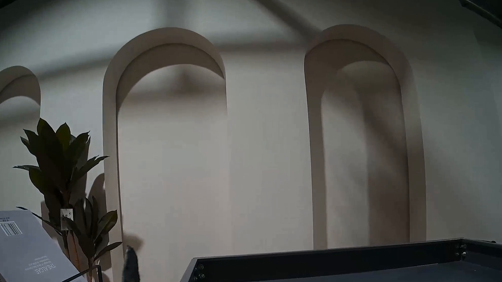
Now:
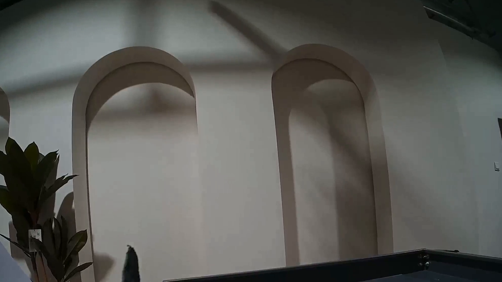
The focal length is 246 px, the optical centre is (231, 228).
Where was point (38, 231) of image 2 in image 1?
[70, 210]
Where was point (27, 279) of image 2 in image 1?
[59, 252]
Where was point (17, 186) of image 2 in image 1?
[49, 166]
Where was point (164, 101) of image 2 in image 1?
[194, 82]
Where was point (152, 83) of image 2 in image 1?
[182, 65]
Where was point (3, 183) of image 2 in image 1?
[35, 163]
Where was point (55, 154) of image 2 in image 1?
[86, 135]
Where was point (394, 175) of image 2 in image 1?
[430, 163]
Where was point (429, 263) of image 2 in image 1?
[466, 253]
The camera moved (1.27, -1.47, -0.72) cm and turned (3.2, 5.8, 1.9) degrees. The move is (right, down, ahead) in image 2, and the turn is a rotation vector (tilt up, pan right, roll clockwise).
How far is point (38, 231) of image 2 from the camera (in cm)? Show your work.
Same point in image 1: (70, 210)
Lens distortion: too large to triangulate
Estimated depth ≈ 128.9 cm
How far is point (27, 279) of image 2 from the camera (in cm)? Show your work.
Same point in image 1: (59, 252)
Lens distortion: too large to triangulate
Estimated depth ≈ 41.8 cm
